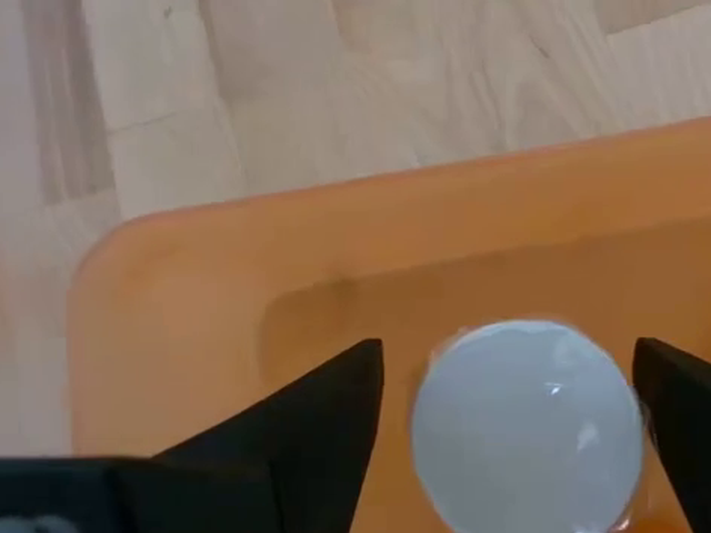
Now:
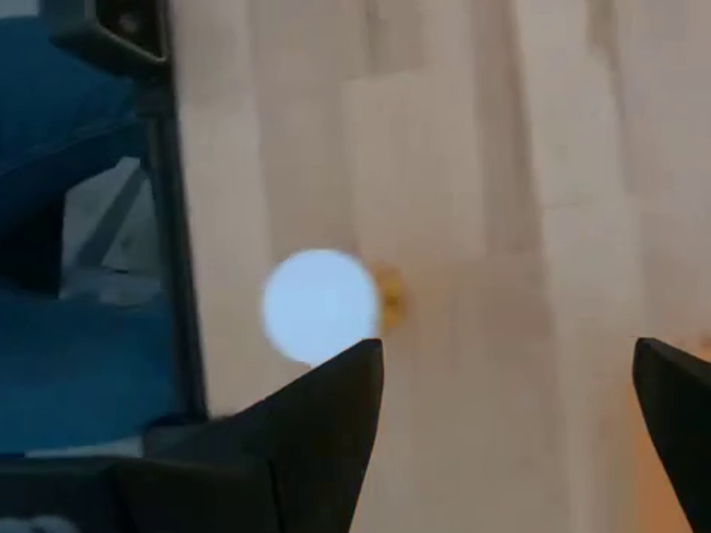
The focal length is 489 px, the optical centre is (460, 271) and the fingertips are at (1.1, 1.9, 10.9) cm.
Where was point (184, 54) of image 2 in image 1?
out of view
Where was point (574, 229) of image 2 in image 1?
[155, 152]
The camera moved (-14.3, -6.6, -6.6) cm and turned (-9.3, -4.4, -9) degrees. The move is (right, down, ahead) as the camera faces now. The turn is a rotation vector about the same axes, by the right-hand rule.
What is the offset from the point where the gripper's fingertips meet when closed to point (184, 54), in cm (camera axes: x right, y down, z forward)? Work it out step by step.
Same point in image 1: out of view, so can't triangulate
Estimated depth ≈ 26.3 cm
Right of the camera ≈ -15.1 cm
Down from the camera ≈ -11.8 cm
Offset = (right, down, depth) - fingertips = (-15.1, -11.8, 26.3) - (1.1, 1.9, 10.9) = (-16.2, -13.7, 15.4) cm
Between the fingers? no
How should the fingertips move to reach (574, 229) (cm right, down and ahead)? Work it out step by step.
Same point in image 1: (155, 152)
Lens distortion: small
Corrected for the turn = (155, 152) rotated by (9.3, 4.4, 9) degrees = (217, 26)
Disparity in x = 217 - 574 = -357 px
Pixels from centre = 217 - 460 = -243 px
Depth = (focal length × move right - pixels from centre × move ahead) / disparity = (489 × (-14.3) - (-243) × (-6.6)) / (-357) = (-6992.7 - 1603.8) / (-357) = -8596.5 / (-357) = 24.1 cm
Right of the camera = (x - centre x) × depth / focal length = (574 - 460) × 24.1 / 489 = 5.6 cm
Down from the camera = (y - centre y) × depth / focal length = (229 - 271) × 24.1 / 489 = -2.1 cm
Offset = (right, down, depth) - fingertips = (5.6, -2.1, 24.1) - (1.1, 1.9, 10.9) = (4.5, -4.0, 13.2) cm
Between the fingers? no
